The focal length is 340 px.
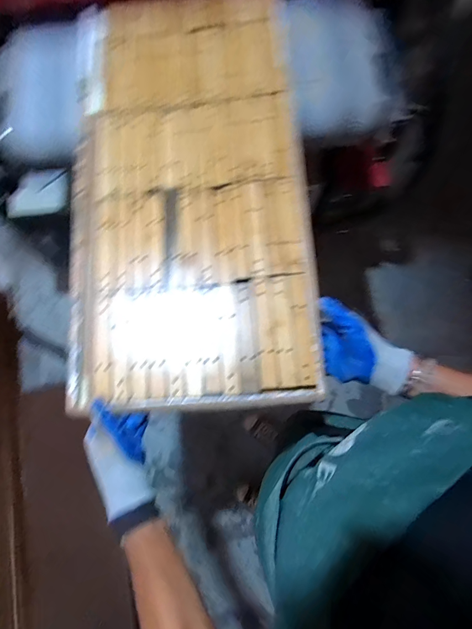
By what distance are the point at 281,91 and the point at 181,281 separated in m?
0.427

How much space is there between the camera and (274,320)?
564 mm

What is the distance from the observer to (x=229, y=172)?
2.185ft

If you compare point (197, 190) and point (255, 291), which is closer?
point (255, 291)

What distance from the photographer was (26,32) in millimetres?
843

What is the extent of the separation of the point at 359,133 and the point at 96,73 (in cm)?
56.2

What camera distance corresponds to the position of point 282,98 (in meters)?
0.712

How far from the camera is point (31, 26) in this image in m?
0.839

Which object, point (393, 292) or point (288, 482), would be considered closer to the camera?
point (288, 482)

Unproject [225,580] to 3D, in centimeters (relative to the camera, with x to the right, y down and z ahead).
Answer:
(-4.1, 101.4, 119.3)

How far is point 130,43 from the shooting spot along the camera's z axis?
0.770 meters

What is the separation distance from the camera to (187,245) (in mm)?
604

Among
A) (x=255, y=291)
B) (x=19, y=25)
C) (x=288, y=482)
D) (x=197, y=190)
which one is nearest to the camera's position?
(x=288, y=482)

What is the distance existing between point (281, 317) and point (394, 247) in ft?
4.819

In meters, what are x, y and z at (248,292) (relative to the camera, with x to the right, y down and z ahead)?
(0.019, -0.031, 0.580)

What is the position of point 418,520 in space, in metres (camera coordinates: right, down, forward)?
(0.116, 0.134, 0.217)

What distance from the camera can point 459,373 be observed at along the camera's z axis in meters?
0.458

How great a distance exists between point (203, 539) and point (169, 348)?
1.080 m

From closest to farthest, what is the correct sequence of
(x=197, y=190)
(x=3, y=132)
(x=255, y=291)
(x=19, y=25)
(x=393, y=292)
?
1. (x=255, y=291)
2. (x=197, y=190)
3. (x=3, y=132)
4. (x=19, y=25)
5. (x=393, y=292)

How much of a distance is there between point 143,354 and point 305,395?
26.3cm

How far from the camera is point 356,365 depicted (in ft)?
1.719

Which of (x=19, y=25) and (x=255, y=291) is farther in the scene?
(x=19, y=25)

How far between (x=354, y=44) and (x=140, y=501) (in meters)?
0.961
